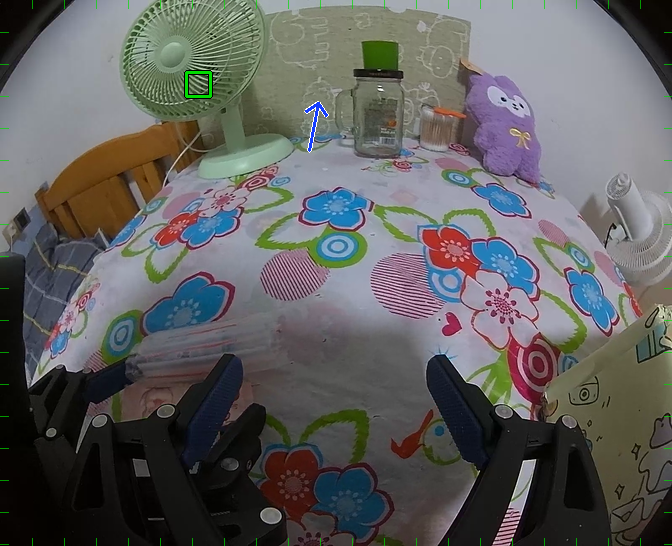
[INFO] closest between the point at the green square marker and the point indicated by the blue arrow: The point at the green square marker
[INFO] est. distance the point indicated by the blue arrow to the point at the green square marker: 26.1 cm
